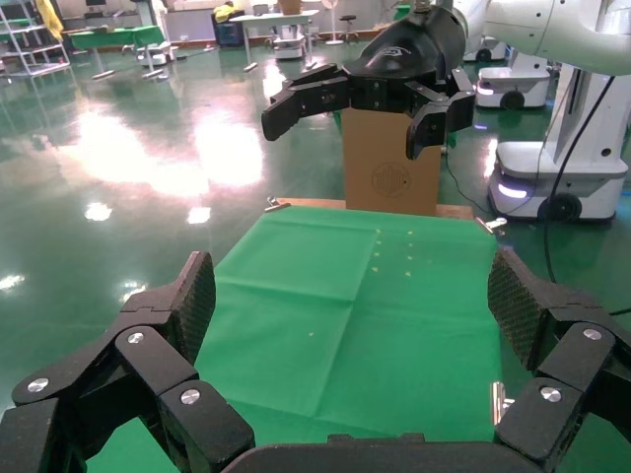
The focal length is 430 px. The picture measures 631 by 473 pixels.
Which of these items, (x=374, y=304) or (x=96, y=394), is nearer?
(x=96, y=394)

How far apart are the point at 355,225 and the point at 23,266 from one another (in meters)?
1.971

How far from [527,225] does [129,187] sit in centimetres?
250.9

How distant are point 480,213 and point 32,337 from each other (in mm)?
2283

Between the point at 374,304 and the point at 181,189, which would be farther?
the point at 181,189

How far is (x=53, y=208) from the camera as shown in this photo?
2.724 m

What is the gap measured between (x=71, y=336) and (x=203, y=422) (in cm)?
202.4

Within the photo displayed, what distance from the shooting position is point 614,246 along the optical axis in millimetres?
2103

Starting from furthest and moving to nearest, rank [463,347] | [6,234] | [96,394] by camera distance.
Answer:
[6,234] → [463,347] → [96,394]

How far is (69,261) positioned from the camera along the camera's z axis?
223.9 centimetres

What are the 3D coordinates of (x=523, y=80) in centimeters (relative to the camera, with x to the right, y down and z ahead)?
(190.8, -143.7, 390.1)

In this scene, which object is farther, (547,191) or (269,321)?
(547,191)

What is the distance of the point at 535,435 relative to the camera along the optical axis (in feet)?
0.247

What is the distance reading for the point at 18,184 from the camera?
2.983 metres

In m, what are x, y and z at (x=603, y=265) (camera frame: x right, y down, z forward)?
(1.364, 0.138, 1.986)

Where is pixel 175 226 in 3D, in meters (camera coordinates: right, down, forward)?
(-0.809, -0.059, 2.491)

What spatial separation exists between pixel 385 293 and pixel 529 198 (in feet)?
5.788

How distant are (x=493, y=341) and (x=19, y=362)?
1.787m

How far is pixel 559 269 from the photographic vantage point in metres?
1.972

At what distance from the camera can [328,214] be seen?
1144 mm

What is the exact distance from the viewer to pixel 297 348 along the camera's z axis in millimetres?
752

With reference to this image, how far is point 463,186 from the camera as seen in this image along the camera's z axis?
2.704 metres

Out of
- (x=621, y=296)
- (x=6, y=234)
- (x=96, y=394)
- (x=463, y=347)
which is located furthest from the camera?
(x=6, y=234)
